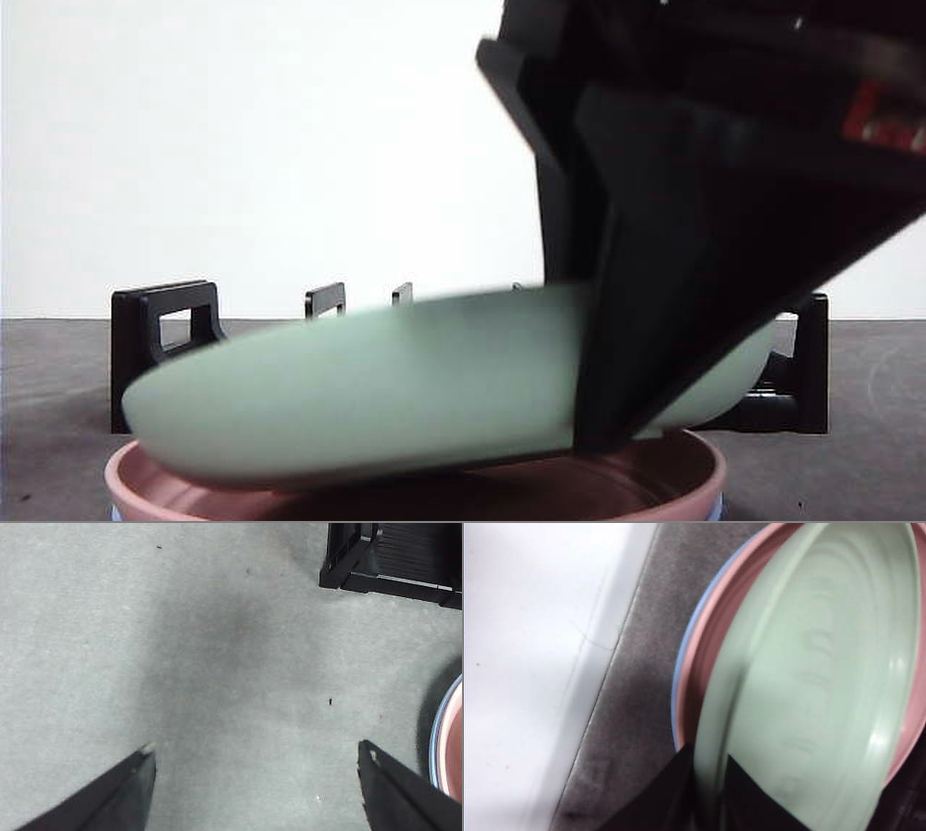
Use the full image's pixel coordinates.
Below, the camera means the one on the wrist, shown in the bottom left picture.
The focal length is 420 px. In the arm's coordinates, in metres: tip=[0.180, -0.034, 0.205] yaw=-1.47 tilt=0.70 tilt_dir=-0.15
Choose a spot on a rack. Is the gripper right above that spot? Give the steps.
Rack: pixel (437, 523)
Going straight down, the gripper lands at: (207, 778)
Offset right in the image ≈ 0.200 m
Offset up in the image ≈ 0.221 m
Image right, in the arm's axes = (cos(yaw), sin(yaw)) = (cos(-1.47), sin(-1.47)) = (0.101, -0.995)
Image up, in the arm's axes = (-sin(yaw), cos(yaw)) = (0.995, 0.101)
Move = offset right × image right + offset up × image up = 0.200 × (0.101, -0.995) + 0.221 × (0.995, 0.101) = (0.240, -0.177) m
Goal = tip + move = (0.180, -0.034) + (0.240, -0.177) = (0.420, -0.211) m
Distance to move = √(0.240² + (-0.177)²) = 0.298 m
Lined up (within 0.02 m)? 0.298 ≥ 0.02, so no
